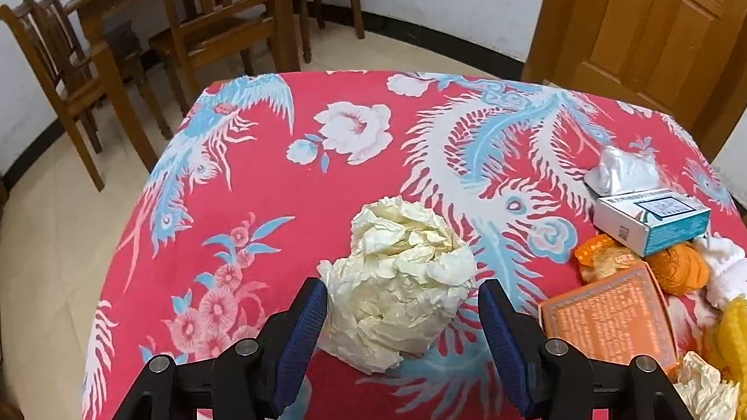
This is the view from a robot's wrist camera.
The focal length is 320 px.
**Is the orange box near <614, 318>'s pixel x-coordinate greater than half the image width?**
yes

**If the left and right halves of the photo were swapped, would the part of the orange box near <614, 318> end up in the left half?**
yes

